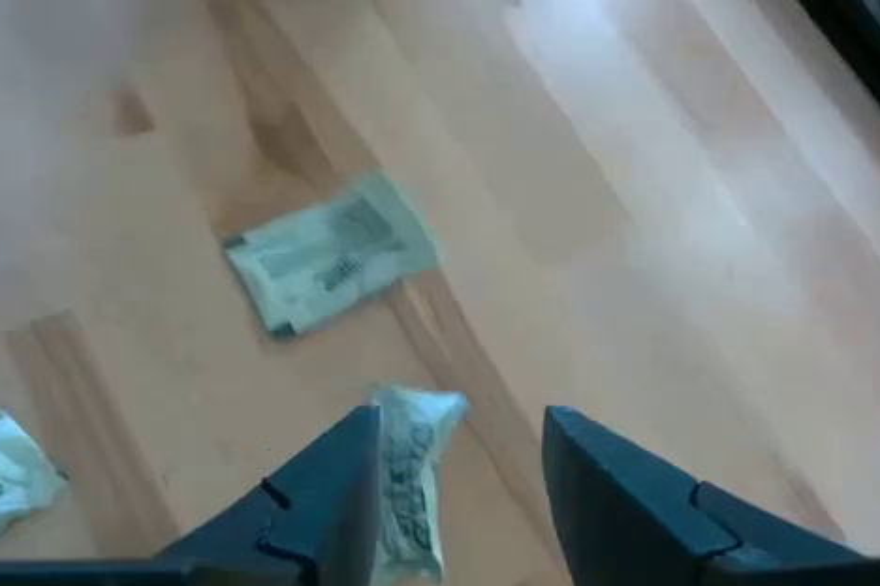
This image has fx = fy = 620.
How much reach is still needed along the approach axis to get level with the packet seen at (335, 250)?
Approx. 9.0 cm
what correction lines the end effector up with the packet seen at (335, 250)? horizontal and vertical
3.6 cm left, 1.4 cm up
